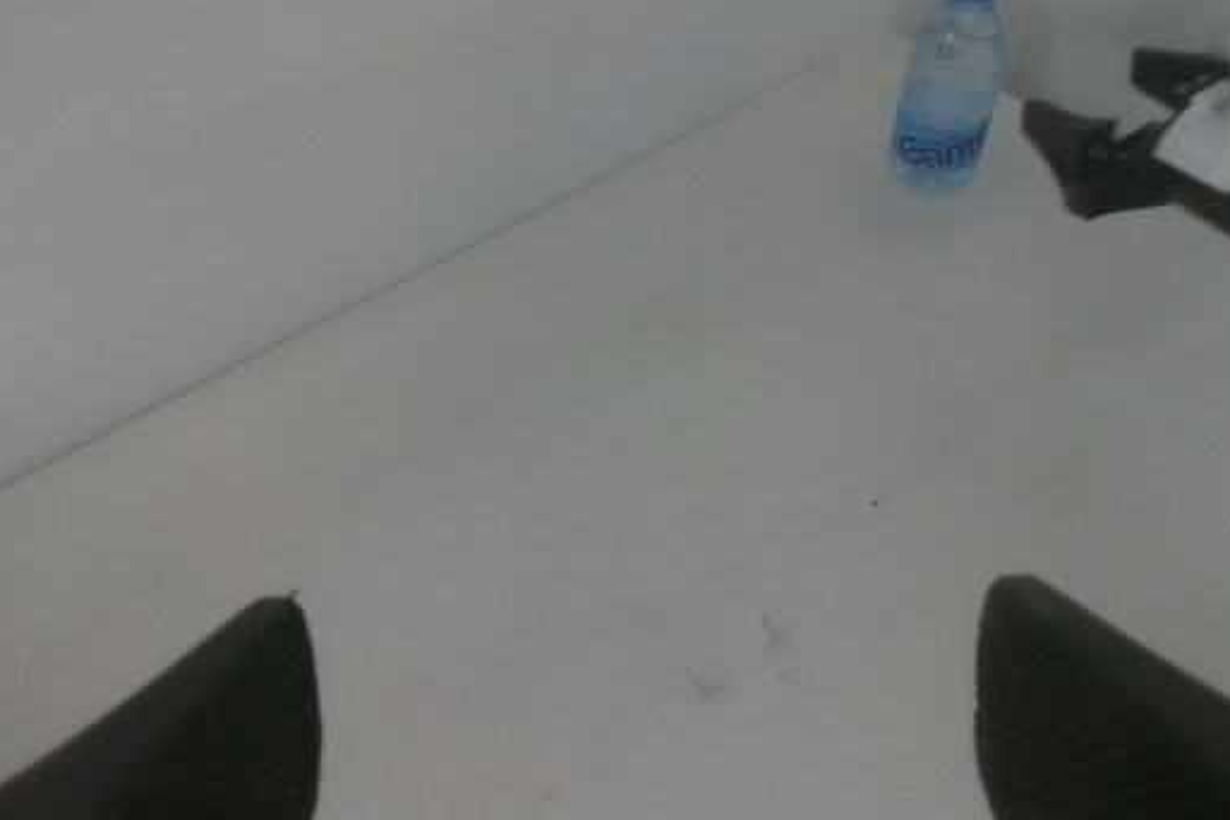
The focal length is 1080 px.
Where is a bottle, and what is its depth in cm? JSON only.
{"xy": [950, 101], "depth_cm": 73.0}
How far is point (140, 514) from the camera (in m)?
0.654
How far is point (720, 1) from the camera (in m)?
0.801
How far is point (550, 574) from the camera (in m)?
0.611
